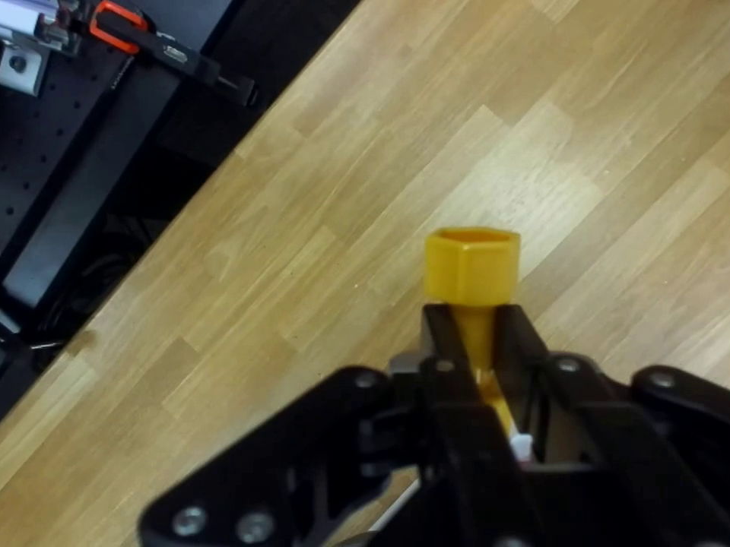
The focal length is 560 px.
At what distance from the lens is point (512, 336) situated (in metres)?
0.151

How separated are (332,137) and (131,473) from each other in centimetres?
31.5

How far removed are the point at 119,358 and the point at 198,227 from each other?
0.126 meters

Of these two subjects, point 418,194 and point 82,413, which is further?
point 82,413

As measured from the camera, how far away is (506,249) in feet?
0.528

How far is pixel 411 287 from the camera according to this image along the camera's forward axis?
41.7cm

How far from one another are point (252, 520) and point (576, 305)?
1.157 ft

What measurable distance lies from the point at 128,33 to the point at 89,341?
244mm

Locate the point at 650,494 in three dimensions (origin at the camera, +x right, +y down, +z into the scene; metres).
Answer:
(0.041, 0.032, 0.079)

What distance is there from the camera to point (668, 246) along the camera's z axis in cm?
38.3

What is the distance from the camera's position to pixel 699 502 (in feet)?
0.251

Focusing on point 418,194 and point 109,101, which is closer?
point 418,194

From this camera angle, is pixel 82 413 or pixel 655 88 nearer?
pixel 655 88

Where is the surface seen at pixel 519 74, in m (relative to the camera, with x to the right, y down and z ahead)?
(0.110, -0.143, 0.397)

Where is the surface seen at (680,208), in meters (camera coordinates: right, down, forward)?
(0.217, -0.045, 0.380)

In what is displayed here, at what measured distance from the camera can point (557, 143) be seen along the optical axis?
0.393m

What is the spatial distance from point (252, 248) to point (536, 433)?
335 millimetres

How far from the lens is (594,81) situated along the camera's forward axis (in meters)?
0.387

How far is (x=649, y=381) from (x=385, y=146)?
32.3cm

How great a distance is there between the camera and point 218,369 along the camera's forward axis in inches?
17.49

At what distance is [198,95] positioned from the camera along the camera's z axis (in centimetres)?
50.8
